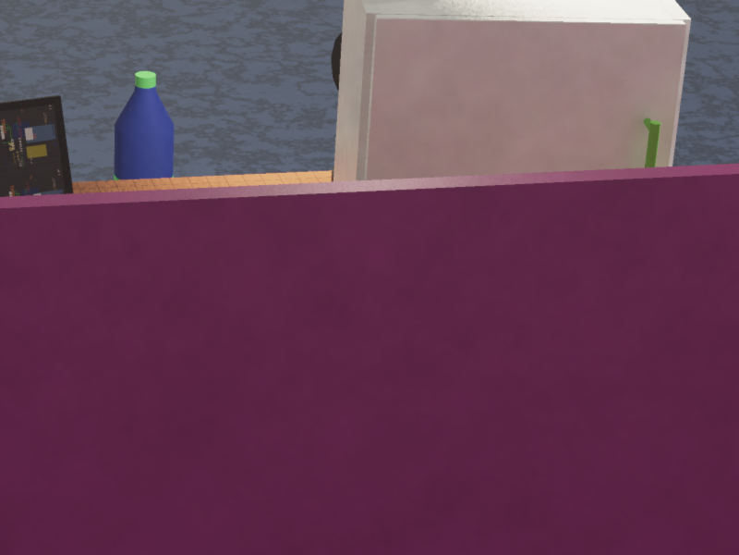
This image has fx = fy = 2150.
I'd like the distance from the camera to the surface at <161, 18>. A rough figure will do. -> about 6.1 m
I'd like the distance from the camera to the surface at <78, 153>. A rough figure will do. -> about 5.1 m
I'd like the distance from the camera to the surface at <461, 499>. A rough figure will do. -> about 1.6 m
I'd like the distance from the camera to the surface at <54, 149>. A rough figure will do. -> about 2.2 m
I'd like the distance from the camera to the surface at <438, 124>. A rough figure will do. -> about 2.2 m
I'd like the distance from the camera to the surface at <14, 187>. A rough figure will do. -> about 2.2 m
How far away does the surface at <41, 167> sit from the point where this was shot? A rough figure will do. -> about 2.2 m
